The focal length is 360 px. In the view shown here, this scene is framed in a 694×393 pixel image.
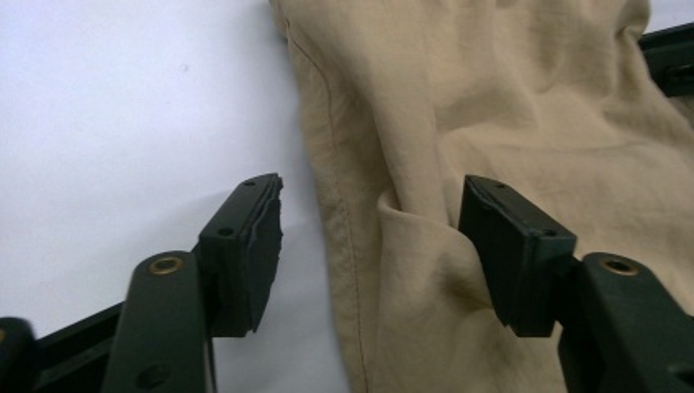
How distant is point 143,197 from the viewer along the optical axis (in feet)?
0.36

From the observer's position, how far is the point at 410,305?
3.37 inches

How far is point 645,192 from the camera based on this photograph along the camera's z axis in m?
0.16

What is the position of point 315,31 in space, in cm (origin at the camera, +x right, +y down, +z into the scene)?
(-0.9, -4.8, 10.4)

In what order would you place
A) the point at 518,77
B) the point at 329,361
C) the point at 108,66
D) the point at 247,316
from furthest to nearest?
the point at 518,77 → the point at 108,66 → the point at 329,361 → the point at 247,316

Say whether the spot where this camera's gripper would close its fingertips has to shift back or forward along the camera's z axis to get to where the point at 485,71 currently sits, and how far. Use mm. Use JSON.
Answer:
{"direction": "forward", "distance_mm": 34}

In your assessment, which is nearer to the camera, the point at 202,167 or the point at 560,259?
the point at 560,259

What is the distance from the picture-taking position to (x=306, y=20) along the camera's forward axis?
0.344 feet

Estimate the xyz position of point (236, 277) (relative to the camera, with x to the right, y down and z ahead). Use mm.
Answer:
(-22, 16, 70)

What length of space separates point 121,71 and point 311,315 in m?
0.11

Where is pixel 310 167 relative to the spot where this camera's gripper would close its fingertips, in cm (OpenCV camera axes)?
(-2.3, -1.8, 1.7)

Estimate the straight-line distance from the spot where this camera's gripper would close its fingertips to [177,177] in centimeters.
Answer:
6.7

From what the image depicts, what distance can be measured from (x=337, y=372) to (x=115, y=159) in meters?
0.10

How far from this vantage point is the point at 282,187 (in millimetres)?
110

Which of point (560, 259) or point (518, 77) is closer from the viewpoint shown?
point (560, 259)

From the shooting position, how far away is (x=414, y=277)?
8.7 cm

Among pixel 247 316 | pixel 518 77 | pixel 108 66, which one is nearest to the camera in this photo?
pixel 247 316

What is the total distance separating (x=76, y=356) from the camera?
59mm

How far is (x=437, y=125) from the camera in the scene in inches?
5.41

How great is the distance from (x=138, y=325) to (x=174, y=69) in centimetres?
11.2

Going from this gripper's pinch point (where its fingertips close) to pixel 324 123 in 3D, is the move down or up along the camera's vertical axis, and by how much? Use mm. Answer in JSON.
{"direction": "up", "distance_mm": 30}

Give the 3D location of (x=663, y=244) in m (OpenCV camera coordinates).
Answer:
(0.134, 0.020, 0.149)

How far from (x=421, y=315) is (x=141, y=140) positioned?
0.10 meters

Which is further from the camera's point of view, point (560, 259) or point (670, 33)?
point (670, 33)

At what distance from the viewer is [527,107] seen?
0.526 ft

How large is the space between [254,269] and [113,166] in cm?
7.2

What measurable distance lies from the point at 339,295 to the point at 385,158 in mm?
41
